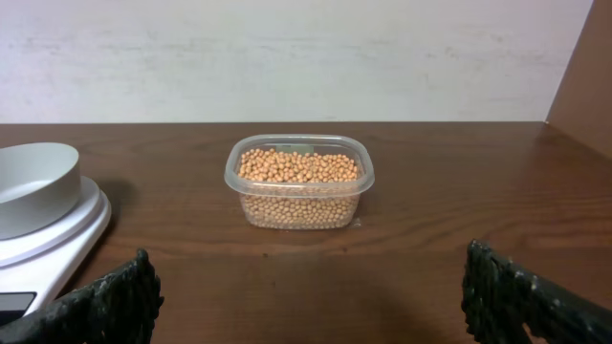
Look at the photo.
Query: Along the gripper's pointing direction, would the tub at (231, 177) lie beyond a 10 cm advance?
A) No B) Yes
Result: B) Yes
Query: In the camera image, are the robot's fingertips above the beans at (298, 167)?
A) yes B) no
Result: B) no
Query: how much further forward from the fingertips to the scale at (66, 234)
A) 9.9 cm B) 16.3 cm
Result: B) 16.3 cm
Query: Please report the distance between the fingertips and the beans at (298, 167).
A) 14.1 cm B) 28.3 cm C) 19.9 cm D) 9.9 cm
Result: B) 28.3 cm
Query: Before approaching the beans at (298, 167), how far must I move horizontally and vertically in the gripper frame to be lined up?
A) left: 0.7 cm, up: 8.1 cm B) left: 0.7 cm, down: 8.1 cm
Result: B) left: 0.7 cm, down: 8.1 cm
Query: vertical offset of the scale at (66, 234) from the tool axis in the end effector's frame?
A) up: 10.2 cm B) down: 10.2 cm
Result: B) down: 10.2 cm
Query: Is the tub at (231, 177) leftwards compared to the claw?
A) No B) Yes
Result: B) Yes
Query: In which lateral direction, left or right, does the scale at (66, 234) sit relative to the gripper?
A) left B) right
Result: A) left
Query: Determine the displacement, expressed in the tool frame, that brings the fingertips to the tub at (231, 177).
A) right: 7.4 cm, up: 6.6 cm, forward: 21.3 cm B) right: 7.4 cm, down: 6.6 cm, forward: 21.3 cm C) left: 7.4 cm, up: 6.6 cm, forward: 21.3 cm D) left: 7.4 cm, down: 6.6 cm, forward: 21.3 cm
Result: D) left: 7.4 cm, down: 6.6 cm, forward: 21.3 cm
